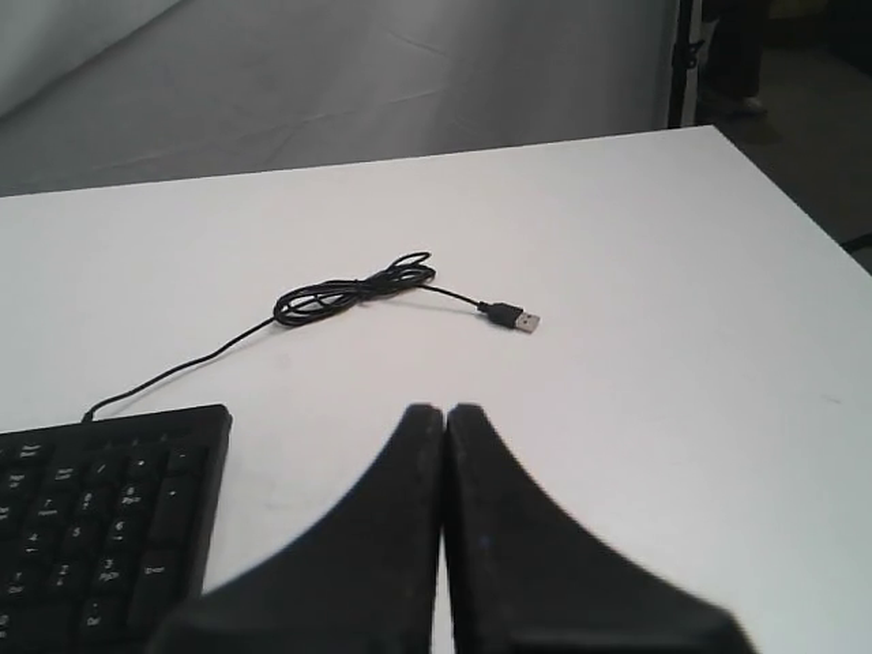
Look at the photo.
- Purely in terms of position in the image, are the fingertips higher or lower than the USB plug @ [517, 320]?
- In the image, the fingertips appear lower than the USB plug @ [517, 320].
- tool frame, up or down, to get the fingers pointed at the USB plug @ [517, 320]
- It's down in the gripper's frame.
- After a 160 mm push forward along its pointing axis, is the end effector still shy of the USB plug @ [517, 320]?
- Yes
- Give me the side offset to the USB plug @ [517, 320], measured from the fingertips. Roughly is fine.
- That's 2 in right.
